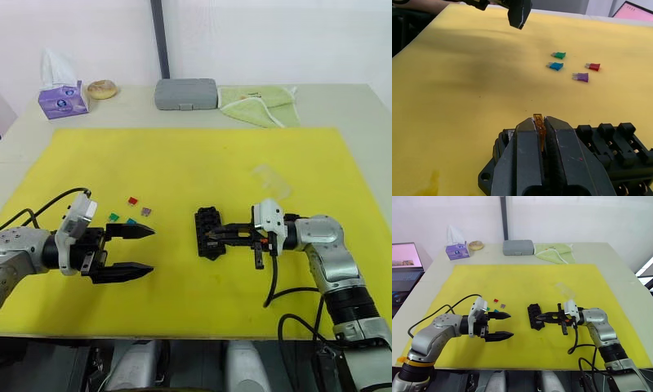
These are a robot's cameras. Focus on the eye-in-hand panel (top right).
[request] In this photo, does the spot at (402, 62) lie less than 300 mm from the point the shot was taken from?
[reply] yes
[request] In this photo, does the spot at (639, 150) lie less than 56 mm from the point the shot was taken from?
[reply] no
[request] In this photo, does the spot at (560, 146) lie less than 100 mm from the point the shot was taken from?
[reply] yes
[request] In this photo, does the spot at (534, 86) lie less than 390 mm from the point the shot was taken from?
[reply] yes
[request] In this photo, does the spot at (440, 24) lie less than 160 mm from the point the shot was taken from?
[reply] no
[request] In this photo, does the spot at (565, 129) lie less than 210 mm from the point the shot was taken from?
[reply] yes
